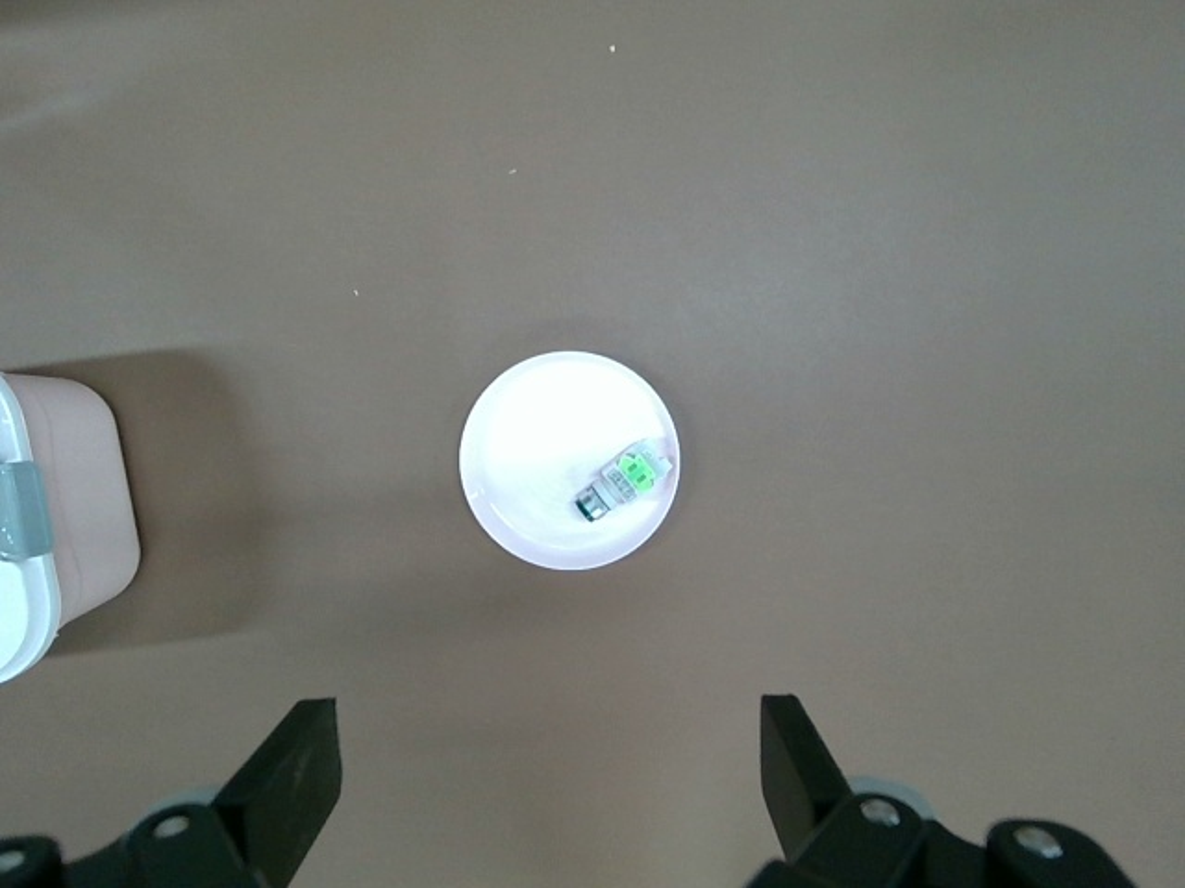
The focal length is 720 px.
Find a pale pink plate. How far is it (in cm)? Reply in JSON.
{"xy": [528, 465], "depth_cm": 61.2}
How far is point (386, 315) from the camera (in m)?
0.61
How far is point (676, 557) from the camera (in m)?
0.62
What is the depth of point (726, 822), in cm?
64.6
